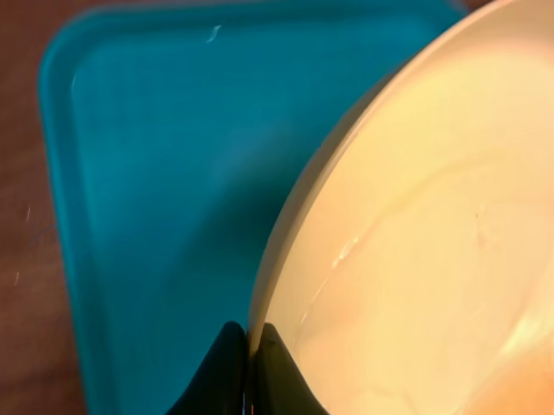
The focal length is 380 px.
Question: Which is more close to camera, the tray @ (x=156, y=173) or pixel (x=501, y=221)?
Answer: pixel (x=501, y=221)

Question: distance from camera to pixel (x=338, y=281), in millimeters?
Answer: 105

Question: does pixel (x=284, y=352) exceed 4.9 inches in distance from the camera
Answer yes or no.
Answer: No.

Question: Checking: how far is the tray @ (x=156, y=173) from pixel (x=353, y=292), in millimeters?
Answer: 174

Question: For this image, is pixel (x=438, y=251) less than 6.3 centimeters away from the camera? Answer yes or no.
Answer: No.

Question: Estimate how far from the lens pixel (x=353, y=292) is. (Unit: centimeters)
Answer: 10.8

